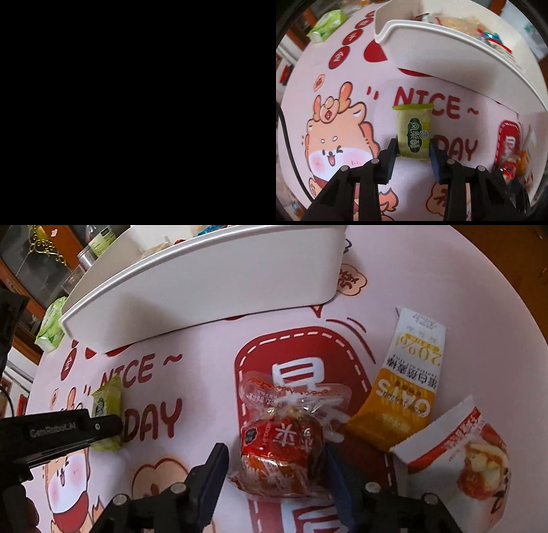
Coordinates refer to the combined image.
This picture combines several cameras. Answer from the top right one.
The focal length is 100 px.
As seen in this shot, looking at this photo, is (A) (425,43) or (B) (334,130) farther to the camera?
(B) (334,130)

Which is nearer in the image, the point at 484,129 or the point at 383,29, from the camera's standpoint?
the point at 383,29

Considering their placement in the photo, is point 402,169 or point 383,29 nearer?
point 383,29

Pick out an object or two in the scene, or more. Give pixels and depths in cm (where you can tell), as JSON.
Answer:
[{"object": "green tissue pack", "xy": [327, 25]}, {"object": "small green snack packet", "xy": [414, 131], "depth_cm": 10.5}, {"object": "white bin", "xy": [446, 56], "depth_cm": 8.4}]

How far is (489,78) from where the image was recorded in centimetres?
8.4

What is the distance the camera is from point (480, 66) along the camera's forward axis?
76mm

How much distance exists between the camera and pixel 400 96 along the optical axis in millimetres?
130

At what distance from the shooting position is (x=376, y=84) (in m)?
0.135

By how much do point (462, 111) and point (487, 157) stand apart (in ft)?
0.258

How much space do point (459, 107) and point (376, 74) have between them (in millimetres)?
124

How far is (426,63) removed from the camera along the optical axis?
0.109m

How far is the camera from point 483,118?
0.122m

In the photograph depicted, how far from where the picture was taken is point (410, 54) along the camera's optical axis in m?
0.099

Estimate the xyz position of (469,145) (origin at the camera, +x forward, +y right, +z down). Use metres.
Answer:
(0.117, 0.075, 0.039)

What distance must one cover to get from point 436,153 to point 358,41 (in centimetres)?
23.9

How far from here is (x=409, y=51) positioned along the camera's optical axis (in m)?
0.094

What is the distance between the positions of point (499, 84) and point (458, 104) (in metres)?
0.062

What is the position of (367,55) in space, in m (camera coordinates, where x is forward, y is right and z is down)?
(0.147, -0.075, -0.102)
